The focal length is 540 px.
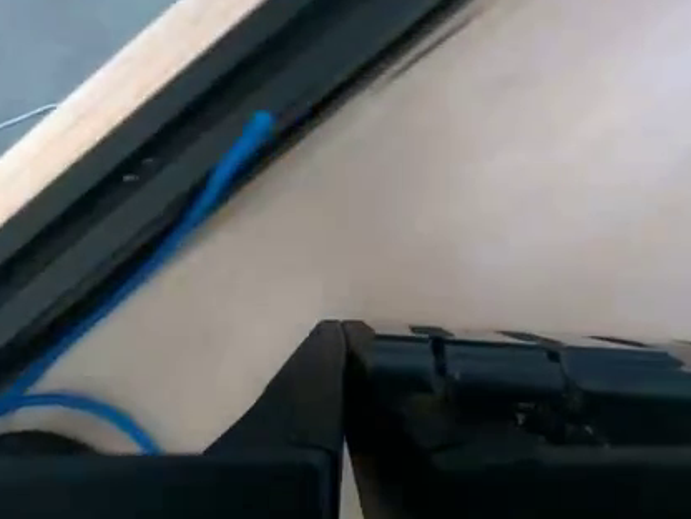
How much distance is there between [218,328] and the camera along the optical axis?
0.11 meters

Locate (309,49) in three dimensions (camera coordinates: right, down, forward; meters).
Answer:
(-0.007, -0.040, 0.103)

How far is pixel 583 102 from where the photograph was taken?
0.11 meters

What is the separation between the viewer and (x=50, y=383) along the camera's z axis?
11.1 centimetres

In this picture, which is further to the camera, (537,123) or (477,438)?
(537,123)

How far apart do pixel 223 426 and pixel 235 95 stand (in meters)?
0.07

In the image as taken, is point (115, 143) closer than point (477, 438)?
No

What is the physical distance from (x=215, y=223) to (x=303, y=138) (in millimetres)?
25

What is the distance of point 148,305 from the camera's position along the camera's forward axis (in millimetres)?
111

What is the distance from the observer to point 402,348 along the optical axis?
91mm

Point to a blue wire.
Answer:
(208,200)

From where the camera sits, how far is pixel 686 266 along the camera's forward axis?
0.10 meters

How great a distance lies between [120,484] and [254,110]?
8.2 centimetres

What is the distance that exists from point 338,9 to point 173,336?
2.87 inches

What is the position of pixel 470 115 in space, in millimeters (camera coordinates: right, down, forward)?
(24, -28, 107)

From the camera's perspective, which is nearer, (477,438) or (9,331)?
(477,438)

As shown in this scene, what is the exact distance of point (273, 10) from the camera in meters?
0.10

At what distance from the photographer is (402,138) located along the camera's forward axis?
108 millimetres
